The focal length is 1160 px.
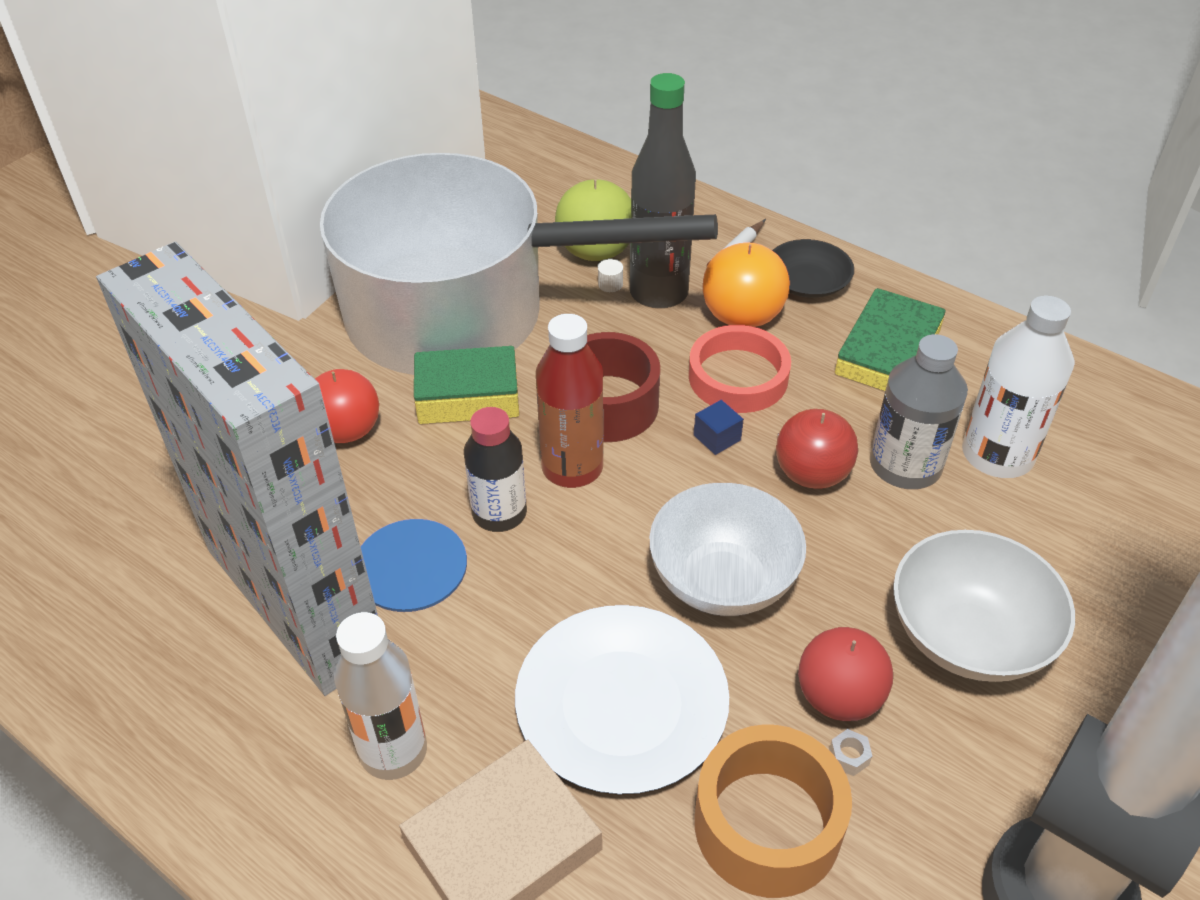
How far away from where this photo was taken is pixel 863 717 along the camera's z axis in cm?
82.4

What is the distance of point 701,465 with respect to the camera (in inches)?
40.06

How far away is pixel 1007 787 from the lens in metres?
0.812

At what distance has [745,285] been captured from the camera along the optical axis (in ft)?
3.554

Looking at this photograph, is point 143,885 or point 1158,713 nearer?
point 1158,713

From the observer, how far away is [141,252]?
1.219 metres

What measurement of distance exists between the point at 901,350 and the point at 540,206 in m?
0.435

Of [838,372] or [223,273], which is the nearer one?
[838,372]

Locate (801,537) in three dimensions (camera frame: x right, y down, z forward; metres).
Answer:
(0.156, 0.068, 0.903)

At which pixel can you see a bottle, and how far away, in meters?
[919, 416], 0.934 meters

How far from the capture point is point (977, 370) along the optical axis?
1.097 m

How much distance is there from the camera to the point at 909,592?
0.899 meters

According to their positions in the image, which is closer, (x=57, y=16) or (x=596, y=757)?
(x=596, y=757)

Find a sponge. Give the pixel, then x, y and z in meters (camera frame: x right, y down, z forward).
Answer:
(886, 336), at (0.268, -0.106, 1.090)

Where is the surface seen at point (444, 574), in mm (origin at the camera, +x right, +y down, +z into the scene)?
(-125, 100, 934)

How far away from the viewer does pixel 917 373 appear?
36.54 inches

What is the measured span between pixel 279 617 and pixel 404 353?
0.318 meters

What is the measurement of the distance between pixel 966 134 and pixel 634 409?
1.959 metres

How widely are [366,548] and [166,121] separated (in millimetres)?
435
